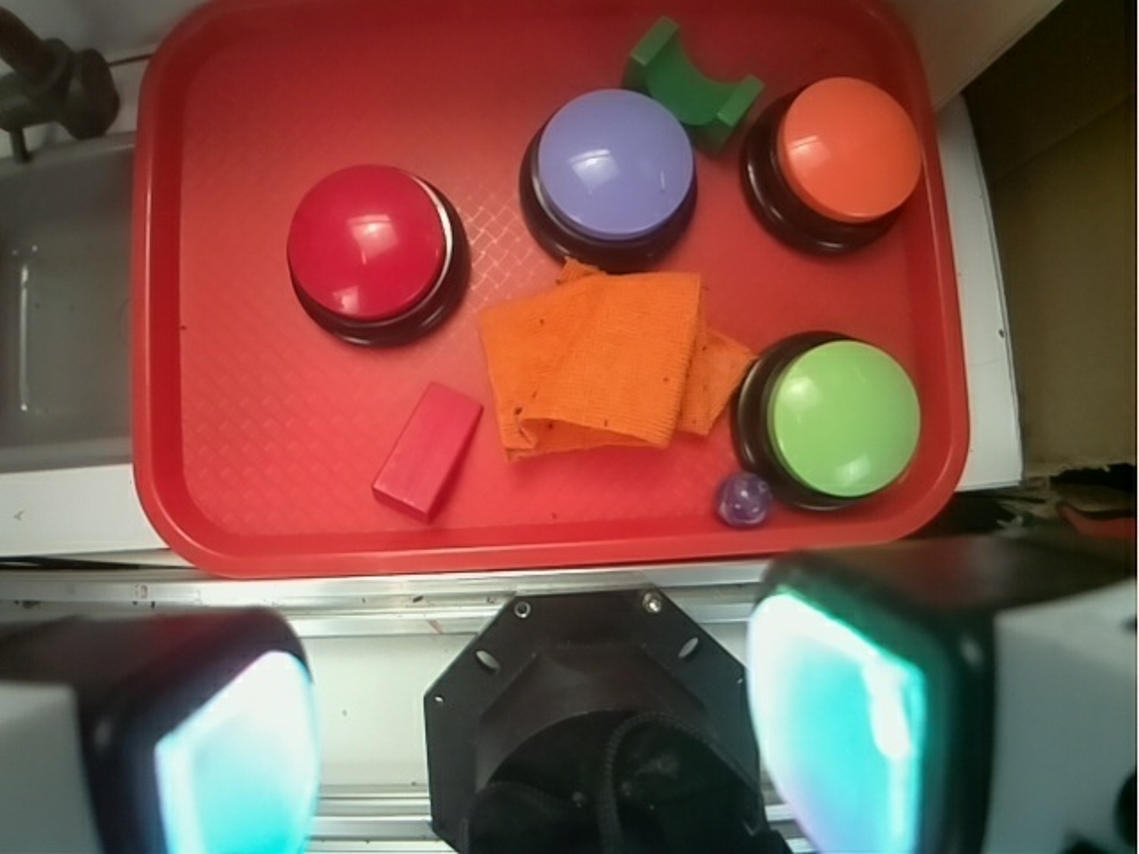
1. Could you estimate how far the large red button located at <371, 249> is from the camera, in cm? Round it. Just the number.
27
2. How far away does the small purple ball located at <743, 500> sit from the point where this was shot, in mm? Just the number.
278
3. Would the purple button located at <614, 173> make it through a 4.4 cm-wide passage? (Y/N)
N.
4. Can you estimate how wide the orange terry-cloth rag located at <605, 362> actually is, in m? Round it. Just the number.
0.08
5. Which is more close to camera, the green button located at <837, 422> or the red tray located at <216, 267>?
green button
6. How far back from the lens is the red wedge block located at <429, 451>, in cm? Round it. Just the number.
29
